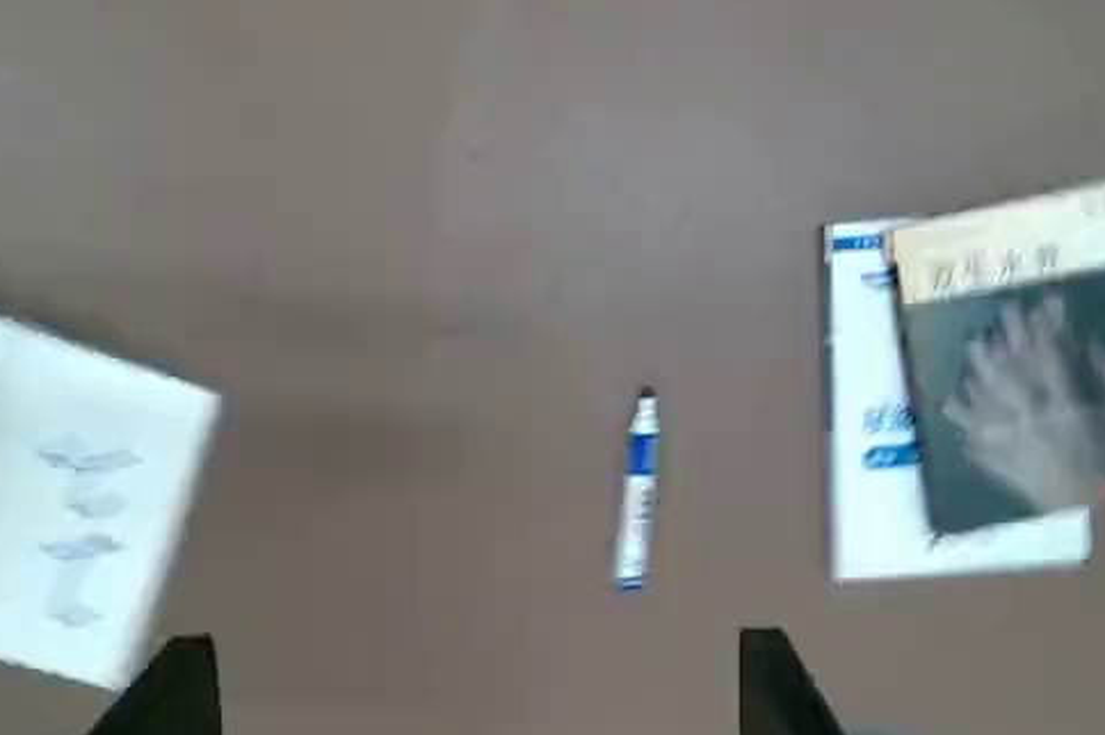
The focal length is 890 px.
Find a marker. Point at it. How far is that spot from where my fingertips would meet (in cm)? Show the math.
Where the fingertips would meet: at (486, 635), depth ~ 15.6 cm
Marker: at (640, 469), depth ~ 58.5 cm
Ahead = object depth - fingertip depth = 58.5 - 15.6 = 42.9 cm
Right of the fingertips ~ 7.8 cm
Down from the fingertips ~ 4.0 cm
Total distance = sqrt(ahead**2 + right**2 + down**2) = sqrt(42.9**2 + 7.8**2 + 4.0**2) = 43.8 cm
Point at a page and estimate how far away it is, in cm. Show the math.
Location: (87, 457)
Edge pixels: (20, 664), (116, 361)
Span in pixels = sqrt((116 - 20)**2 + (664 - 361)**2) = 318 px
Actual span ~ 21.6 cm
Distance from the camera = focal length * actual span / span in pixels = 890 * 21.6 / 318 = 60.5 cm
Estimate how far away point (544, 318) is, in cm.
57.8
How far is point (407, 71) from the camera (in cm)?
55.9
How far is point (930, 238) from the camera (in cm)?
55.8
